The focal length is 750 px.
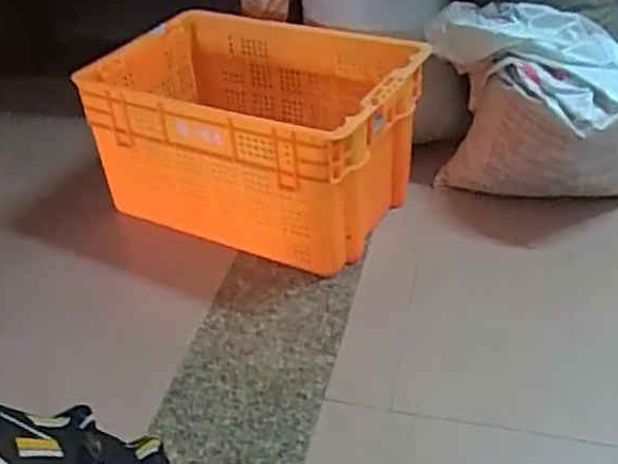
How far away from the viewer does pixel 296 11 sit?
171.2 cm

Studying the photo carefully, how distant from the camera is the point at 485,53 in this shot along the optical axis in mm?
1555

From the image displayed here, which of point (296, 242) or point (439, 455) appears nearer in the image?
point (439, 455)

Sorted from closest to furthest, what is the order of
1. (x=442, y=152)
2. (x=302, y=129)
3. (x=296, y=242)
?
(x=302, y=129) → (x=296, y=242) → (x=442, y=152)

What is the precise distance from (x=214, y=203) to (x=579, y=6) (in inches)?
35.53

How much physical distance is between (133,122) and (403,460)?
80.7 centimetres

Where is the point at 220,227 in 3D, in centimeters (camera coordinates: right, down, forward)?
(-17.7, -1.0, 148.6)

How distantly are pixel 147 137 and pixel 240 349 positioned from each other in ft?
1.520

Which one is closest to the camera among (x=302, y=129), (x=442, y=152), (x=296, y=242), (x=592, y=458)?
(x=592, y=458)

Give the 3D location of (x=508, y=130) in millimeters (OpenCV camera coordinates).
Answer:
(399, -202, 1498)

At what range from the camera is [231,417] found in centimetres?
117.2

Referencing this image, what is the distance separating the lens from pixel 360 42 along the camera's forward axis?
149.5 cm

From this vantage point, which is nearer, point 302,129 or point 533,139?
point 302,129

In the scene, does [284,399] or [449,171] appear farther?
[449,171]

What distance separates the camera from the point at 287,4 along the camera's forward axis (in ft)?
5.674

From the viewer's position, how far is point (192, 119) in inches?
53.22

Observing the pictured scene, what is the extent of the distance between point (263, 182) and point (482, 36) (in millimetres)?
573

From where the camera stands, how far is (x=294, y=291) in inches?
54.73

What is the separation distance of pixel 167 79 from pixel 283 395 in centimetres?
84.4

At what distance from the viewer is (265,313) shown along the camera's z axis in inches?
52.70

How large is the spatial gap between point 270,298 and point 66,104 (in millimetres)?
1101

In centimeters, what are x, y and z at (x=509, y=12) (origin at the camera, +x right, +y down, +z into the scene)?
(43.0, -47.0, 160.0)

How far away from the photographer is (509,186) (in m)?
1.596
